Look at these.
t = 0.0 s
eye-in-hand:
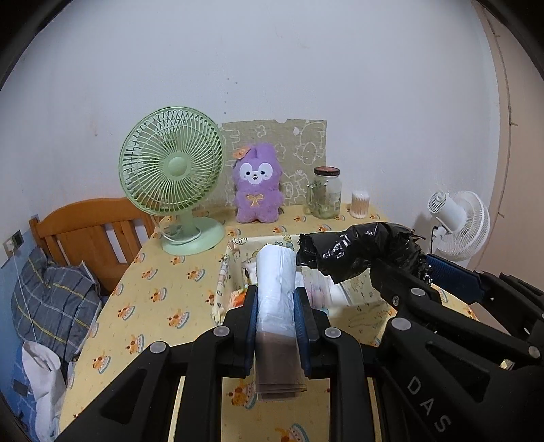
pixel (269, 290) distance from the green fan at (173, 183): 32.0 cm
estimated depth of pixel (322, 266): 11.7 cm
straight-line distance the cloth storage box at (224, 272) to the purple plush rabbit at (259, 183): 34.9 cm
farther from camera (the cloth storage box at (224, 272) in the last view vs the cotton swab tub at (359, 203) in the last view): The cotton swab tub
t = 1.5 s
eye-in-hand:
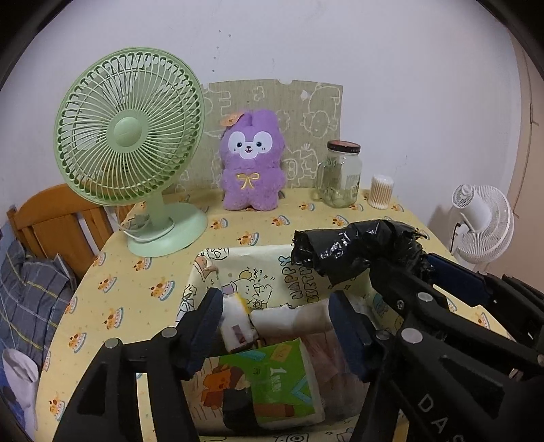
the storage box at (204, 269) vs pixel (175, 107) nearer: The storage box at (204, 269)
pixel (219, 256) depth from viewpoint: 17.6 cm
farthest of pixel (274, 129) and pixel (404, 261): Pixel (274, 129)
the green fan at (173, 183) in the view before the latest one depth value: 34.1 cm
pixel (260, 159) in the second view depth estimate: 39.3 cm
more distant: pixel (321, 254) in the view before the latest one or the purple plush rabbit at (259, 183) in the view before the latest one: The purple plush rabbit at (259, 183) in the view before the latest one
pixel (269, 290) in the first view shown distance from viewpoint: 11.0 cm
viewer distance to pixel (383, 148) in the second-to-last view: 60.8 cm
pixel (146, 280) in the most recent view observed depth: 27.2 cm
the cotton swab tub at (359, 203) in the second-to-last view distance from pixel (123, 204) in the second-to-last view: 78.3 cm
